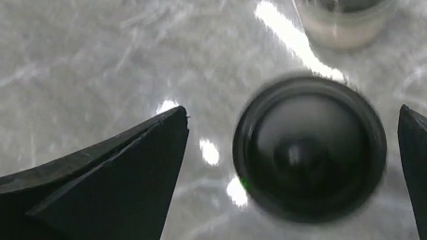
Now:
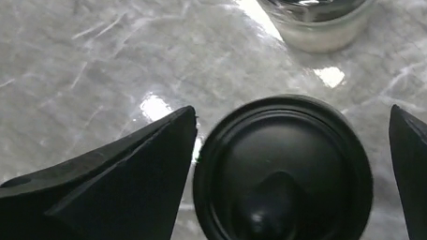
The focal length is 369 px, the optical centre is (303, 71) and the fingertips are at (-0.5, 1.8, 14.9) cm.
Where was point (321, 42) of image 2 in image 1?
[344, 39]
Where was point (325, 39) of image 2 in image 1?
[348, 36]
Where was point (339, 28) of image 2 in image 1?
[362, 26]
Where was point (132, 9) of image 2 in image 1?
[175, 3]
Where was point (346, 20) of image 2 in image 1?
[369, 18]
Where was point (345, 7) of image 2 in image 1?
[369, 2]
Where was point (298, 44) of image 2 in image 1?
[322, 41]
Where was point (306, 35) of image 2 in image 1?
[331, 31]
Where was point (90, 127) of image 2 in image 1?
[130, 106]
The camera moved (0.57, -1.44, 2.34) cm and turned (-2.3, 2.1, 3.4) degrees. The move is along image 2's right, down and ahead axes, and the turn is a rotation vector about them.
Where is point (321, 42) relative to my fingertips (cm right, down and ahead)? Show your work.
Same point in image 1: (344, 39)
Lens distortion: small
Corrected for the turn = (344, 39) rotated by (2.3, -2.1, -3.4) degrees = (328, 22)
Disparity in y = 22 - 42 = -20 px
Pixels from centre = 22 - 71 = -49 px
Depth = (focal length * move down - pixels from centre * move ahead) / disparity = (369 * (-1.44) - (-49) * 2.34) / (-20) = (-531.36 - (-114.66)) / (-20) = -416.7 / (-20) = 20.8 cm
Right of the camera = (x - centre x) * depth / focal length = (321 - 303) * 20.8 / 369 = 1.0 cm
Down from the camera = (y - centre y) * depth / focal length = (42 - 71) * 20.8 / 369 = -1.6 cm
From the fingertips = (right, down, depth) - fingertips = (1.0, -1.6, 20.8) - (-0.5, 1.8, 14.9) = (1.5, -3.4, 5.9) cm
Would closing now pinch that exact spot? no
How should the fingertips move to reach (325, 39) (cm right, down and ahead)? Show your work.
Same point in image 1: (348, 36)
Lens distortion: small
Corrected for the turn = (348, 36) rotated by (2.3, -2.1, -3.4) degrees = (332, 19)
Disparity in y = 19 - 39 = -20 px
Pixels from centre = 19 - 71 = -52 px
Depth = (focal length * move down - pixels from centre * move ahead) / disparity = (369 * (-1.44) - (-52) * 2.34) / (-20) = (-531.36 - (-121.68)) / (-20) = -409.68 / (-20) = 20.5 cm
Right of the camera = (x - centre x) * depth / focal length = (325 - 303) * 20.5 / 369 = 1.2 cm
Down from the camera = (y - centre y) * depth / focal length = (39 - 71) * 20.5 / 369 = -1.8 cm
From the fingertips = (right, down, depth) - fingertips = (1.2, -1.8, 20.5) - (-0.5, 1.8, 14.9) = (1.7, -3.6, 5.6) cm
Would closing now pinch that exact spot? no
